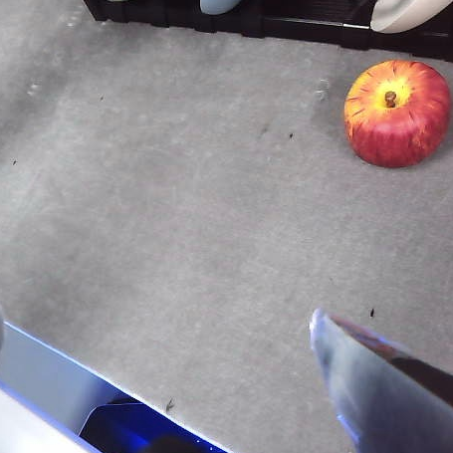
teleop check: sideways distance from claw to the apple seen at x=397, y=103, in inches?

Looks like 6.4 in to the right.

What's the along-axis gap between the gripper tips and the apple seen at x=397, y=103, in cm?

Approx. 20.6 cm.

